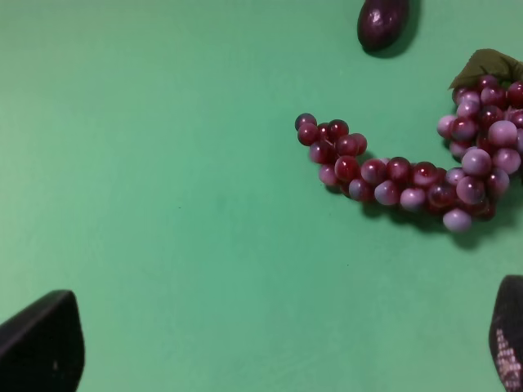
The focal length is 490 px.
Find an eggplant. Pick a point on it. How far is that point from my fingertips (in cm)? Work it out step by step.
Where the fingertips would meet: pixel (280, 317), depth ≈ 12.4 cm
Eggplant: pixel (382, 23), depth ≈ 42.4 cm
Forward = object depth - fingertip depth = 42.4 - 12.4 = 30.0 cm
Right of the fingertips ≈ 9.4 cm
Down from the fingertips ≈ -17.8 cm
Total distance = √(forward² + right² + down²) = √(30.0² + 9.4² + (-17.8)²) = 36.1 cm
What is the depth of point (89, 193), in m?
0.380
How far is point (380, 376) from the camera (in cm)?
28.3
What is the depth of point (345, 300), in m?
0.312
